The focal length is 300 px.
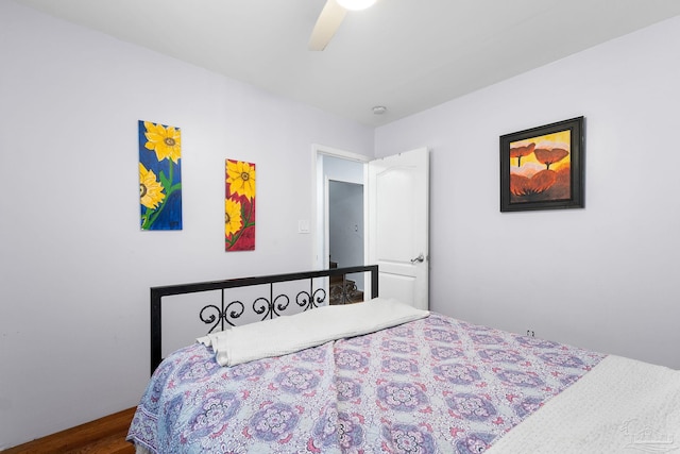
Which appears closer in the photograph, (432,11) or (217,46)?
(432,11)

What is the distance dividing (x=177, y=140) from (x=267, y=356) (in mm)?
1766

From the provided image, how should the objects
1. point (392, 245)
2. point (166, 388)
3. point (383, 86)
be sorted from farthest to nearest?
point (392, 245) → point (383, 86) → point (166, 388)

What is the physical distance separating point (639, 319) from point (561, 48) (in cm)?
184

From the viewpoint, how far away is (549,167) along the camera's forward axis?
86.7 inches

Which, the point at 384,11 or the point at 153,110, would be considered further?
the point at 153,110

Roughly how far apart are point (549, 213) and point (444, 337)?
4.77 ft

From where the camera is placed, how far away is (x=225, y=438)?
761 millimetres

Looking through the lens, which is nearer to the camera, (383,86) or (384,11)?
(384,11)

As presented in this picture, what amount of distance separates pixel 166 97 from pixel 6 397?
203 cm

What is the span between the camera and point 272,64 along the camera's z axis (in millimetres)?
2242

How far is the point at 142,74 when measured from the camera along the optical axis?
205 centimetres

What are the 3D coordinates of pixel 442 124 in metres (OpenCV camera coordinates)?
(1.01, -1.00, 2.92)

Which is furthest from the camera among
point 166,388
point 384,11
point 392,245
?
point 392,245

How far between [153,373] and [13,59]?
1.90 metres

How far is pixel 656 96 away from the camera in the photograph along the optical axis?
179 centimetres

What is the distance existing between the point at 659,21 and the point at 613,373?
6.88 ft

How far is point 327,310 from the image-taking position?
172cm

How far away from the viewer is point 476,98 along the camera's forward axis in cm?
266

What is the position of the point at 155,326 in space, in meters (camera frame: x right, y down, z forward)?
(-0.85, 0.46, 1.37)

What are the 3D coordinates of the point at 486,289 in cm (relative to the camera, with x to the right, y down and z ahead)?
(127, 55, 259)

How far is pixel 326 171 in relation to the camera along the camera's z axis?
173 inches

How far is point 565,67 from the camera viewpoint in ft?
7.02
